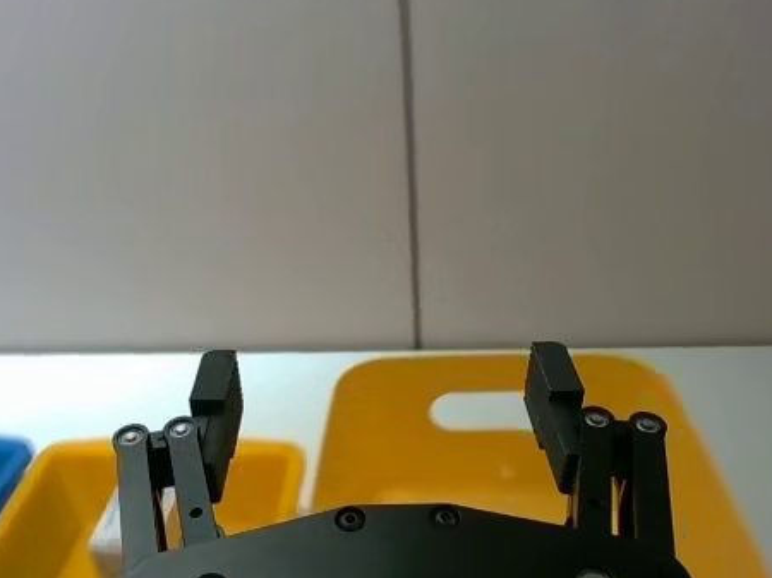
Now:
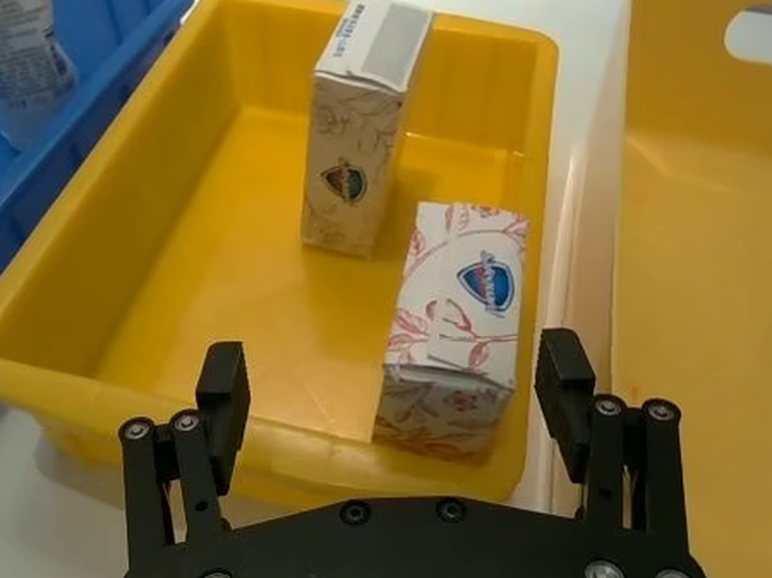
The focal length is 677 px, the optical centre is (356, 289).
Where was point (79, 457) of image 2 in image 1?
out of view
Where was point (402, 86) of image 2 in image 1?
hidden
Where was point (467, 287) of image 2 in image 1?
out of view
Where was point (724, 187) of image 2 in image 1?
hidden
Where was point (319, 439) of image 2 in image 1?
out of view
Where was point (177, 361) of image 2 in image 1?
out of view
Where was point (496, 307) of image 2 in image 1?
out of view
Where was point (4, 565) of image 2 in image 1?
out of view
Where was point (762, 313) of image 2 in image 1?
out of view
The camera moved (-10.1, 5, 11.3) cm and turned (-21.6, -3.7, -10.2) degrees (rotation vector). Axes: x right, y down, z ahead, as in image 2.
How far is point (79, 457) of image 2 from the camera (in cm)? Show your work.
Same point in image 1: out of view, so can't triangulate
Depth by eye ≈ 25.3 cm
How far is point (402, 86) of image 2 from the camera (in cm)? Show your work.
Same point in image 1: hidden, so can't triangulate
Depth by eye ≈ 23.6 cm
